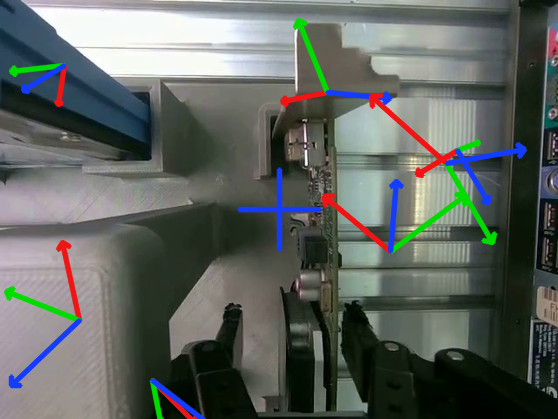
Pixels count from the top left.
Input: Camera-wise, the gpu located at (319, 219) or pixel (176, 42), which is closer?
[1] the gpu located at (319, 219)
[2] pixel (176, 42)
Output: [1]
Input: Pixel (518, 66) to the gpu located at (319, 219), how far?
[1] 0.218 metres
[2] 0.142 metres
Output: [2]
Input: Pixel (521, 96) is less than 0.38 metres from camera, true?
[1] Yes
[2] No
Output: [1]
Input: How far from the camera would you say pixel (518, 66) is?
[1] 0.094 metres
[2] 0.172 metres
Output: [2]
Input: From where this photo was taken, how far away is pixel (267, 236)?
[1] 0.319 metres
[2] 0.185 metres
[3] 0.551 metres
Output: [2]
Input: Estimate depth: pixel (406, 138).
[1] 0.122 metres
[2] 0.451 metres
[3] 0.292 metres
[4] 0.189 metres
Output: [4]
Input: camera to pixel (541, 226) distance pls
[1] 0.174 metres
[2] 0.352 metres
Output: [1]
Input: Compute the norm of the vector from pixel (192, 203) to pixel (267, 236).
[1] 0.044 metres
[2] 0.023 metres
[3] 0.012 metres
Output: [1]
